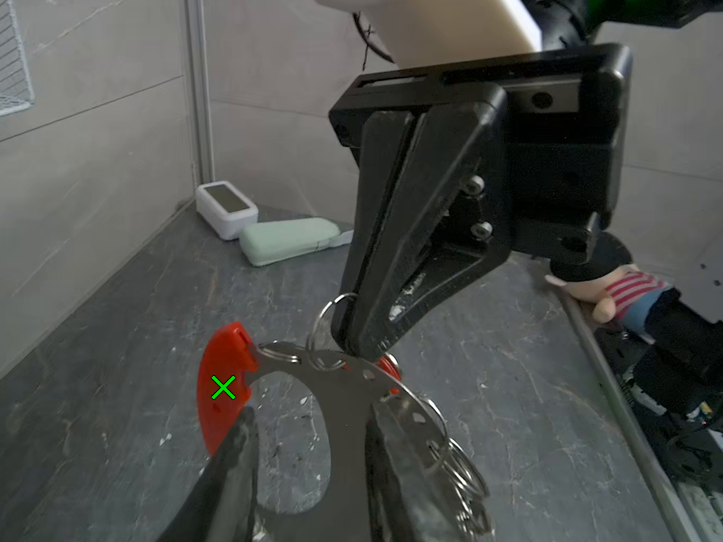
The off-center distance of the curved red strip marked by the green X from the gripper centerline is 3.7 centimeters to the left.
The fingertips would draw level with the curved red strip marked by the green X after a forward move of 4.8 centimeters.
